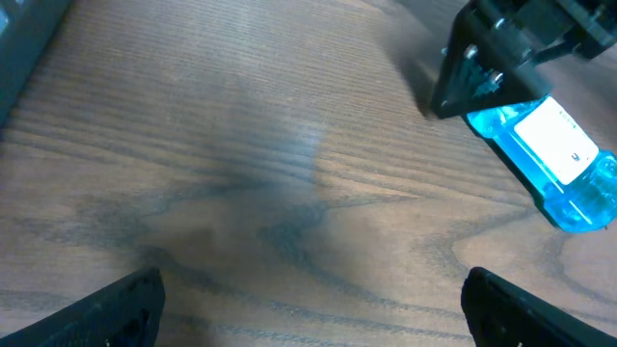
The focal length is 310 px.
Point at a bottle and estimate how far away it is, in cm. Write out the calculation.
Location: (532, 129)
Edges: (526, 178), (582, 131)
Apparent size = sqrt((582 - 526)^2 + (178 - 131)^2) = 73 px
Actual size ≈ 5.4 cm
Distance from the camera = focal length * actual size / apparent size = 310 * 5.4 / 73 = 22.9 cm
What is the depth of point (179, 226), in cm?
17.2
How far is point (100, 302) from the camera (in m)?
0.074
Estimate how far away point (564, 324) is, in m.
0.061
